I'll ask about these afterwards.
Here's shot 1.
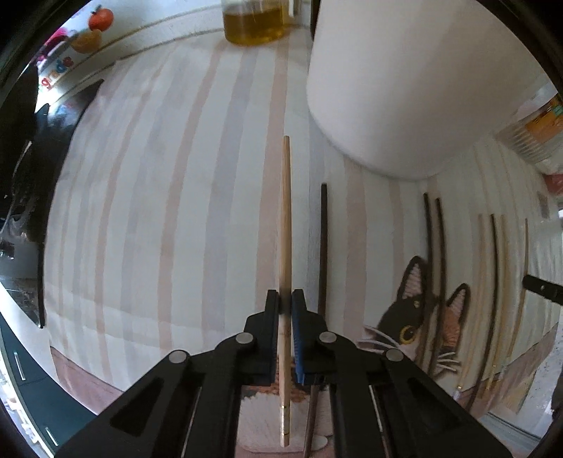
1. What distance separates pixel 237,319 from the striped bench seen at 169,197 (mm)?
108
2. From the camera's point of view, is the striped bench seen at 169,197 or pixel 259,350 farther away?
striped bench seen at 169,197
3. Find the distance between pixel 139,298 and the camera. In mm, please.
140
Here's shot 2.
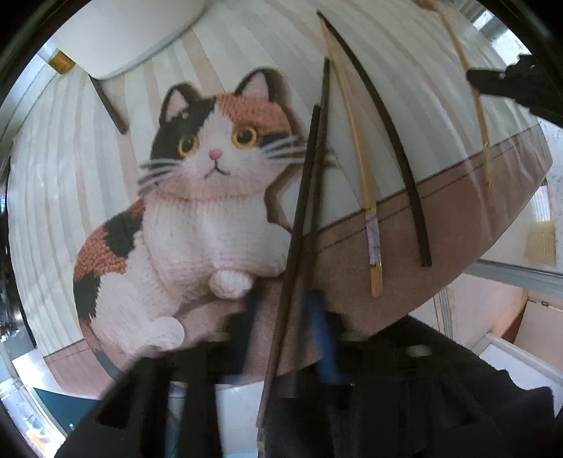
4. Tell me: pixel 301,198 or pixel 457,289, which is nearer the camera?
pixel 301,198
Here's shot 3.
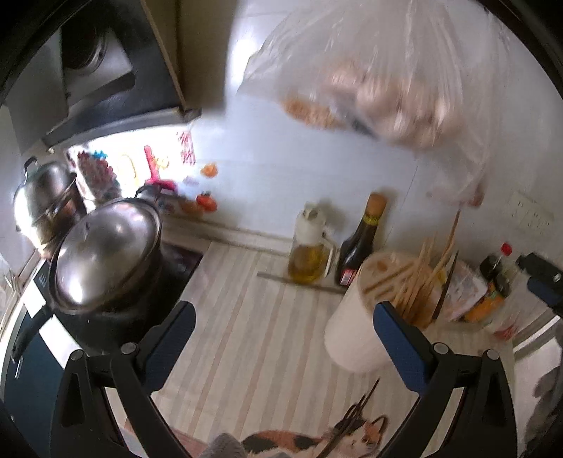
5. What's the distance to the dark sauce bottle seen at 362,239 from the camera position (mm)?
399
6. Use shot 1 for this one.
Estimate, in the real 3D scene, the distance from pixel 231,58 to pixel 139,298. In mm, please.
270
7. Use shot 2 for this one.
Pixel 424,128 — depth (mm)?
155
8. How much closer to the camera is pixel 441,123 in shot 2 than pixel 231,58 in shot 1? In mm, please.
26
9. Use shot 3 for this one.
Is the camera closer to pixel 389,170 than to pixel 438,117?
Nope.
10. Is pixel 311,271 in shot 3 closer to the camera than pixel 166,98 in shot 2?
Nope.
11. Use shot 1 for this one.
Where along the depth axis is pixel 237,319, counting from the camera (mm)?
141
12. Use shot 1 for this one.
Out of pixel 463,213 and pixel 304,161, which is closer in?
pixel 304,161
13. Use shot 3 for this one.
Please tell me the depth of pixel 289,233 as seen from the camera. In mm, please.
527
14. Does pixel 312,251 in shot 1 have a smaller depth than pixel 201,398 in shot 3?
Yep.
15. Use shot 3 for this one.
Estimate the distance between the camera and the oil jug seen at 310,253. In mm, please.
442
